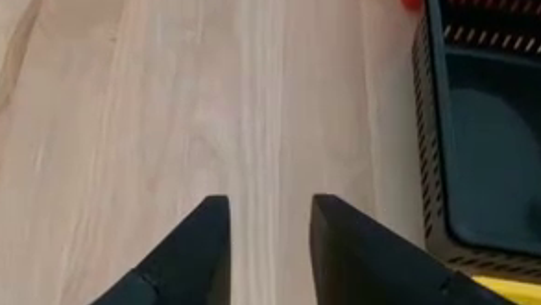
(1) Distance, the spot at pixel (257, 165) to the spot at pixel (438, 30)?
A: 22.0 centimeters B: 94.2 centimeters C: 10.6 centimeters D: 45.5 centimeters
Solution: C: 10.6 centimeters
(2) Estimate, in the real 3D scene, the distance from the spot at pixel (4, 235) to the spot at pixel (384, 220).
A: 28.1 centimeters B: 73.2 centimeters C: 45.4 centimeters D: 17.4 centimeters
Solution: D: 17.4 centimeters
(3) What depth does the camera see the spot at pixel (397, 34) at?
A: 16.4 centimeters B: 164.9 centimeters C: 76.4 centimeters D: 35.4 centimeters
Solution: D: 35.4 centimeters
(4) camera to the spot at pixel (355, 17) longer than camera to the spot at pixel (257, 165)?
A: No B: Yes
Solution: B: Yes
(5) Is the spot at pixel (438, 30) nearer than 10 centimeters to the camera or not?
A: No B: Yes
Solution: A: No
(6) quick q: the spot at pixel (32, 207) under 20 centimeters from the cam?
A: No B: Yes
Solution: A: No
